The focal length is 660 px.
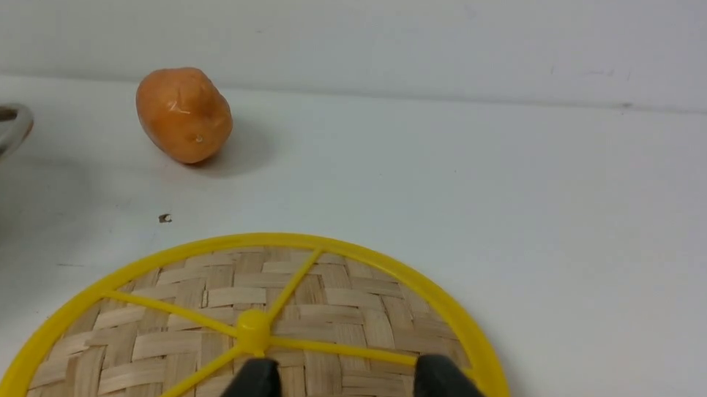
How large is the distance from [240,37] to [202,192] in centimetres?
18.9

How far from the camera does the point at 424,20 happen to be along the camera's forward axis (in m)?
0.561

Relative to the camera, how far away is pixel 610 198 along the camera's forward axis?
46.4cm

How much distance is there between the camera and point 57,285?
366 millimetres

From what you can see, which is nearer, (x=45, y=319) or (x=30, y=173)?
(x=45, y=319)

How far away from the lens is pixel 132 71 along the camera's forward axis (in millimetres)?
612

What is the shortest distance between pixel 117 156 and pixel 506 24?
0.326 m

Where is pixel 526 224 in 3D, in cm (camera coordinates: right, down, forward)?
(11.2, 1.7, 43.3)

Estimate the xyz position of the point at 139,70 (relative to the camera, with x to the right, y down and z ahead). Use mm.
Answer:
(-196, -117, 610)

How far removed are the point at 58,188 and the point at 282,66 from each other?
230mm

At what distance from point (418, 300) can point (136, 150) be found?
27.1 centimetres

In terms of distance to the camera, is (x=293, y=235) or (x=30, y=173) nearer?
(x=293, y=235)

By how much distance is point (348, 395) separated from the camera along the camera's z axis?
0.887 feet

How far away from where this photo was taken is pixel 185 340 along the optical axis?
0.954 feet

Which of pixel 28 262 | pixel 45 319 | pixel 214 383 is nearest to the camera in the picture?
pixel 214 383

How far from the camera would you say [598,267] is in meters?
0.398

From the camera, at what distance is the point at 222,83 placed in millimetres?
610

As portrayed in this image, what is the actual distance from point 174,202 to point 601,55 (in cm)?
36.6

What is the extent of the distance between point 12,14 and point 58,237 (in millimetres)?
292

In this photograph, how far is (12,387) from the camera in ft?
0.918

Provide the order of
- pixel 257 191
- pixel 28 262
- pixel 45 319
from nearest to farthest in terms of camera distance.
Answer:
pixel 45 319
pixel 28 262
pixel 257 191

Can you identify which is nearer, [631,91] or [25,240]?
[25,240]

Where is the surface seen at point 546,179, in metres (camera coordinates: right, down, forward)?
(0.138, -0.013, 0.484)
